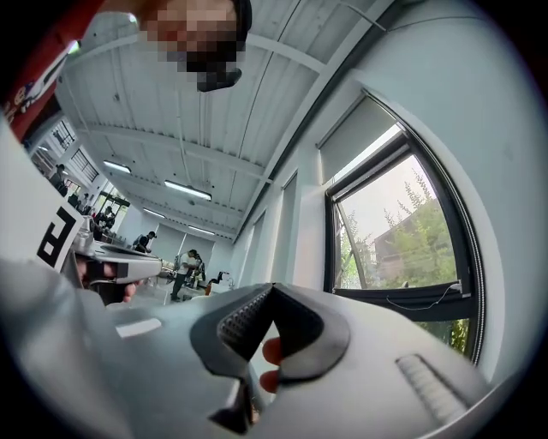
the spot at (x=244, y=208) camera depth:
363 centimeters
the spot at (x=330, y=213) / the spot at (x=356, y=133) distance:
66 centimeters
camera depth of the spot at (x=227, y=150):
195 centimeters
